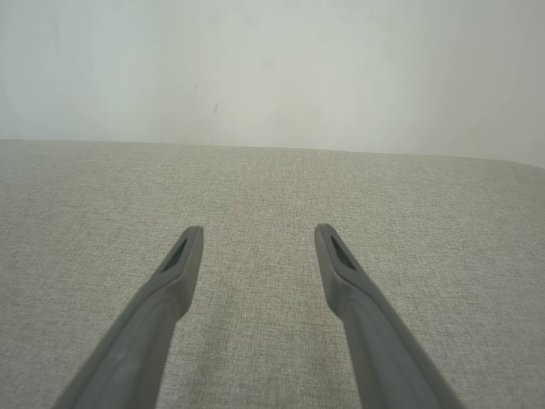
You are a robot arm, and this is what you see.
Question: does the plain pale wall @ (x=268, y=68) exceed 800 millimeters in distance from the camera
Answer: no

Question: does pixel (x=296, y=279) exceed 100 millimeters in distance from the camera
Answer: yes

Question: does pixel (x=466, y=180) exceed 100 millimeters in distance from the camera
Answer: yes

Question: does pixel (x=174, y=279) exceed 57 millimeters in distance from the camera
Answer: yes

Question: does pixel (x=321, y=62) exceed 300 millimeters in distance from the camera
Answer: yes

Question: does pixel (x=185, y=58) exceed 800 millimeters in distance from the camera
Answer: no

